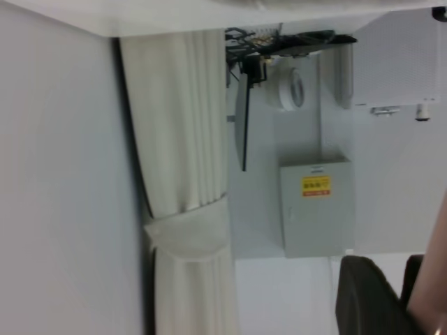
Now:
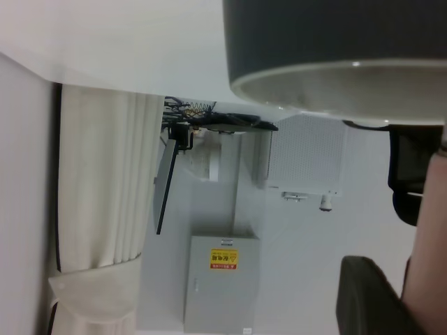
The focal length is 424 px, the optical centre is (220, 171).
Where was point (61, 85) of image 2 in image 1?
[118, 39]
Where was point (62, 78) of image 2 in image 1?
[118, 31]
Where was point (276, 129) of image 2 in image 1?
[356, 40]
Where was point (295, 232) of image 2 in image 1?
[389, 148]
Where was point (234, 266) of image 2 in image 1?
[327, 191]
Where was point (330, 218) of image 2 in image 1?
[429, 127]
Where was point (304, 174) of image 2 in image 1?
[394, 84]
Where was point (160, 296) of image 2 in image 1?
[258, 228]
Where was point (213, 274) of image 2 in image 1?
[306, 202]
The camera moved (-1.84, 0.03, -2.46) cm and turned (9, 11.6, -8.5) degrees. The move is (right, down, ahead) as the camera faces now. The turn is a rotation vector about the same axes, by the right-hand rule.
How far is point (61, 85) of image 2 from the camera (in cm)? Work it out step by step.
In image 1: (118, 39)
Lens distortion: small
With the camera's turn undone = (118, 39) rotated by (-9, -11.6, 8.5) degrees = (45, 83)
Disparity in x = 45 - 61 = -16 px
Pixels from centre = 45 - 220 = -175 px
Depth = (focal length · move right - pixels from centre · move ahead) / disparity = (424 · (-1.84) - (-175) · (-2.46)) / (-16) = (-780.16 - 430.5) / (-16) = -1210.66 / (-16) = 75.7 cm
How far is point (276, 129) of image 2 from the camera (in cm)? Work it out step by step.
In image 1: (356, 40)
Lens distortion: small
With the camera's turn undone = (356, 40) rotated by (-9, -11.6, 8.5) degrees = (275, 128)
Disparity in x = 275 - 276 = -1 px, too small to triangulate
Depth by eye ≈ 174.2 cm
